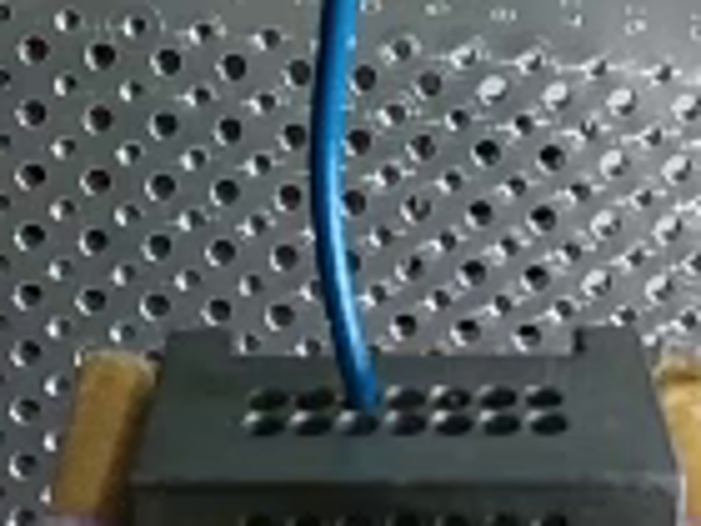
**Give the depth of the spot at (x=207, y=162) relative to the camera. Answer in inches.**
approx. 18.3 inches

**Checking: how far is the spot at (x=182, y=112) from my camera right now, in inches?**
approx. 18.1 inches

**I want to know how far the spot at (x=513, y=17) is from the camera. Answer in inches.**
approx. 17.7 inches

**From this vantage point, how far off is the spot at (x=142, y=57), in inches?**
approx. 17.9 inches

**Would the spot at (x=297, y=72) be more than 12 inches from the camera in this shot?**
yep

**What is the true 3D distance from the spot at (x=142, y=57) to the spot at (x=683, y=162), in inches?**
approx. 6.7 inches

